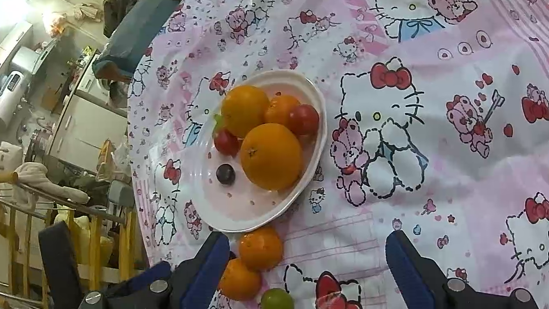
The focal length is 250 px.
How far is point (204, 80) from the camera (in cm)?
40.0
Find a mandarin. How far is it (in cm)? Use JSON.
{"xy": [270, 152], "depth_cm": 21.8}
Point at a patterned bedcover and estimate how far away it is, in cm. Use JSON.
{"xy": [468, 37], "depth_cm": 17.8}
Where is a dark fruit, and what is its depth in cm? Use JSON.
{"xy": [302, 119], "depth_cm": 23.0}
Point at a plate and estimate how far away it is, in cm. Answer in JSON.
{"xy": [236, 208], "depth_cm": 27.9}
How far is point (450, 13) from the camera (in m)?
0.19
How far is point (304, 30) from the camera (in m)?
0.31
